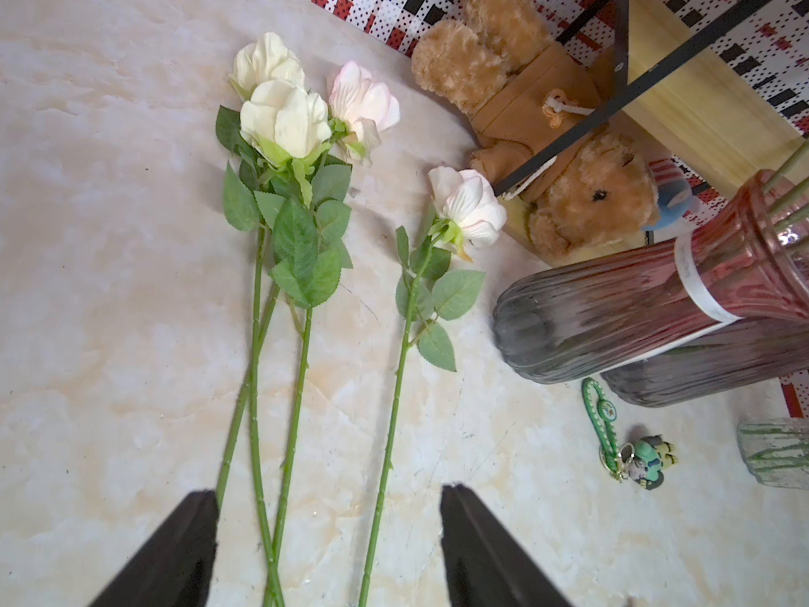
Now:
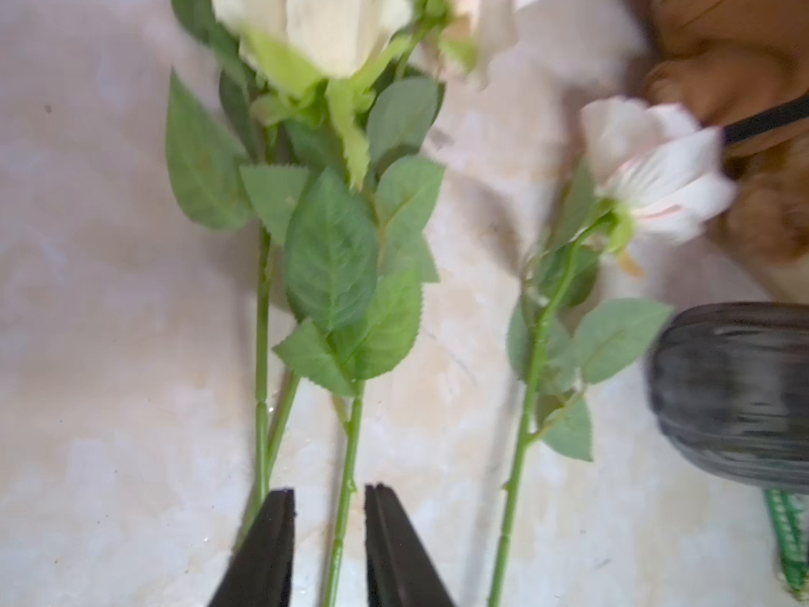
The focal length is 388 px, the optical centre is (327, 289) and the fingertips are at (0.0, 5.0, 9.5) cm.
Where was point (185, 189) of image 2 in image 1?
[227, 208]
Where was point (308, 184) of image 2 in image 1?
[284, 203]
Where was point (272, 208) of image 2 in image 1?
[267, 211]
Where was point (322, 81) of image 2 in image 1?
[289, 158]
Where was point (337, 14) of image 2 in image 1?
[297, 131]
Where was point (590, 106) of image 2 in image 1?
[431, 171]
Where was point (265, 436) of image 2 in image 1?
[256, 333]
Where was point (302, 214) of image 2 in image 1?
[281, 216]
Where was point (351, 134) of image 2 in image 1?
[304, 182]
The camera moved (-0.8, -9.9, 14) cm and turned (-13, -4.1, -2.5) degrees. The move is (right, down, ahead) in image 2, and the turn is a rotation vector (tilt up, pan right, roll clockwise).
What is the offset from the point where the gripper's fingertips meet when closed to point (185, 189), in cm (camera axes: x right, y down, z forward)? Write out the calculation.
In image 1: (227, 208)
Lens distortion: small, but non-square pixels can throw off triangulation
Estimated depth ≈ 11.9 cm
Right of the camera ≈ -4.4 cm
Down from the camera ≈ -2.9 cm
From the fingertips = (right, down, depth) - fingertips = (-4.4, -2.9, 11.9) - (0.0, 5.0, 9.5) = (-4.4, -7.9, 2.4) cm
Would the fingertips close on that exact spot? no
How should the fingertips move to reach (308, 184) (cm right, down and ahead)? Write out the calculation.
In image 1: (284, 203)
Lens distortion: small, but non-square pixels can throw off triangulation
Estimated depth ≈ 14.4 cm
Right of the camera ≈ -0.7 cm
Down from the camera ≈ -3.6 cm
From the fingertips = (right, down, depth) - fingertips = (-0.7, -3.6, 14.4) - (0.0, 5.0, 9.5) = (-0.7, -8.6, 4.9) cm
Would the fingertips close on that exact spot? no
